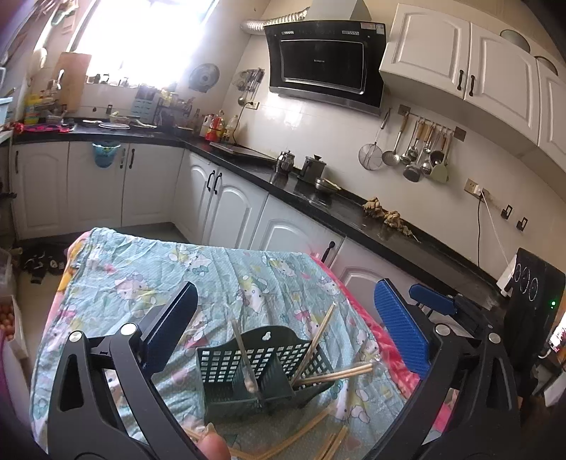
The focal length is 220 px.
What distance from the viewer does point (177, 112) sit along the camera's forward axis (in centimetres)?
153.6

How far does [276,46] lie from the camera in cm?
119.7

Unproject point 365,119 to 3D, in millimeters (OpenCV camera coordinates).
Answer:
(516, -663, 1176)

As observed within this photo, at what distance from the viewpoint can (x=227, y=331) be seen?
0.384 metres

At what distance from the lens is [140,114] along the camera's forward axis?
1.336 meters

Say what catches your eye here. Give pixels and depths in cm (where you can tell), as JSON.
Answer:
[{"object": "dark green utensil basket", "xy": [255, 368]}, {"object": "tabletop", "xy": [134, 283], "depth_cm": 38.5}, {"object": "clear-handled utensil", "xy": [242, 350]}]

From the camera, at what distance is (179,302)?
0.297ft

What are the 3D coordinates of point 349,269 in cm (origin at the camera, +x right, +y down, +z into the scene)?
(24.9, 16.5, 77.6)

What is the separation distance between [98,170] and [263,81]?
148.3 cm

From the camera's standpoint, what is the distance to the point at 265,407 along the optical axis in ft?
0.737

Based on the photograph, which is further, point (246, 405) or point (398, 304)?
point (246, 405)

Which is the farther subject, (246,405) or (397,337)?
(246,405)

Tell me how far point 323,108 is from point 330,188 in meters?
0.655

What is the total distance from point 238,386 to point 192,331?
15.5cm

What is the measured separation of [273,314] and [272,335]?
233mm

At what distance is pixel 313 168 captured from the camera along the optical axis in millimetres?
1278

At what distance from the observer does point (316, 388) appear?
0.786 feet
